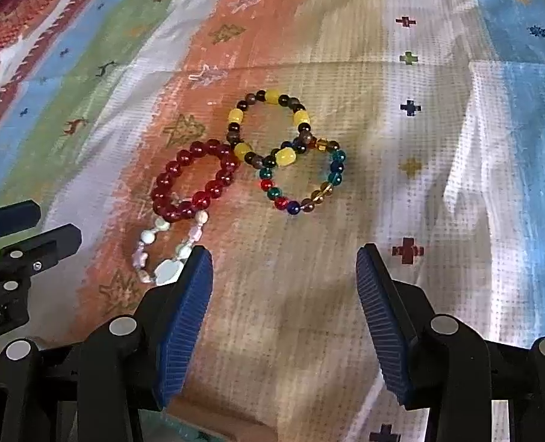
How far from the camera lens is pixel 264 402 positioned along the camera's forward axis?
198 mm

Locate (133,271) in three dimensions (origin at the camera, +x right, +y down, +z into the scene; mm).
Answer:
(-102, 39, 259)

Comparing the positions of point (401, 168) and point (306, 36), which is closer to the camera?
point (401, 168)

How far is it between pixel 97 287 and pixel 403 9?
14.94 inches

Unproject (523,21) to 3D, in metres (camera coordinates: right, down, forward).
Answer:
(0.256, -0.193, 0.271)

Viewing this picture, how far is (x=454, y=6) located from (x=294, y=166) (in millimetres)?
249

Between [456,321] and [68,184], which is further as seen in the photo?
[68,184]

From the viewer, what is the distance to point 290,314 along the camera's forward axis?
0.22 m

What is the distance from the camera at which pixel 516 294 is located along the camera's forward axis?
18.7 cm

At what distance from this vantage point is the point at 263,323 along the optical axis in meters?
0.22

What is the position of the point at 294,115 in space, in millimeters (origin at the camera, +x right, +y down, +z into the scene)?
(17, -82, 280)

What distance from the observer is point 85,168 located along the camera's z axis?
314 mm

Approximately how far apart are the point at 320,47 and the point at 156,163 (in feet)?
0.60

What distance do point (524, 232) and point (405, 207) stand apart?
0.09 m

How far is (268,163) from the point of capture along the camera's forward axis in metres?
0.26

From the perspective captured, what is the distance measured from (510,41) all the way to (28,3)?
91.6 centimetres

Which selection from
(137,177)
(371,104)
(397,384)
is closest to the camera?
(397,384)

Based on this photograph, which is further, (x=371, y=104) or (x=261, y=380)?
(x=371, y=104)

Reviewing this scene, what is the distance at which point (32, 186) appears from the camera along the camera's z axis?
0.32 m

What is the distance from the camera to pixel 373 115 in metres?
0.27

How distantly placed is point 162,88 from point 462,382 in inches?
14.08

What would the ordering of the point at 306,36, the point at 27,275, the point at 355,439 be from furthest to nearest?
the point at 306,36, the point at 355,439, the point at 27,275

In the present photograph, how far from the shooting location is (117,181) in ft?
0.98
